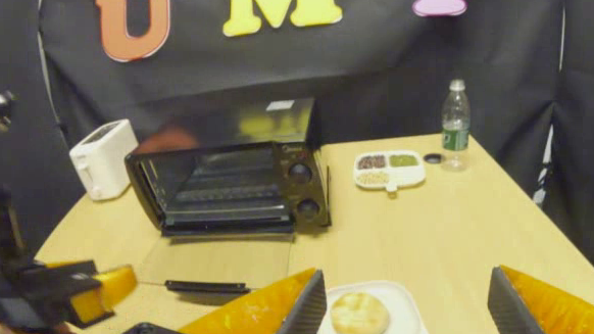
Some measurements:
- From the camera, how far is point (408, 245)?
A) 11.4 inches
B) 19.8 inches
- B
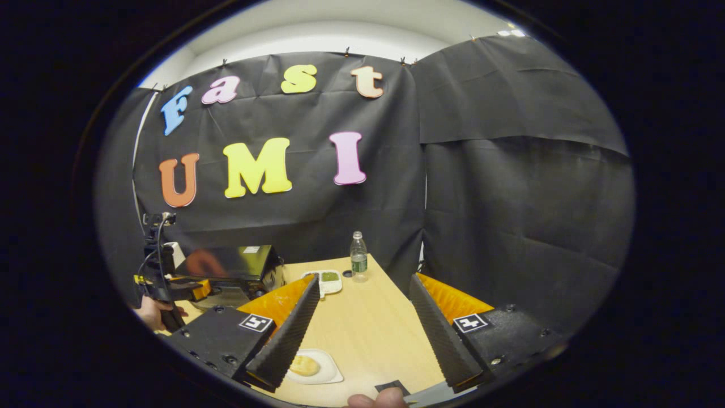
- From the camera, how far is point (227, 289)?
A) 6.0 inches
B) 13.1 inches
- B
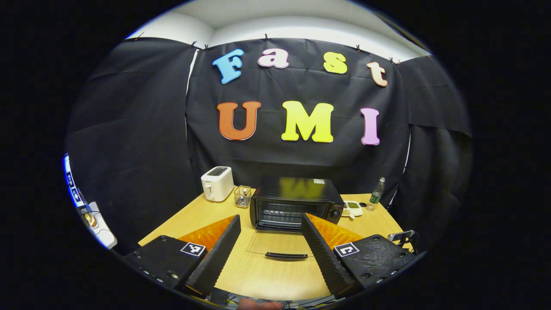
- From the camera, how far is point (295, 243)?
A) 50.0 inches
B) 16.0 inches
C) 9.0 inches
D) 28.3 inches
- B
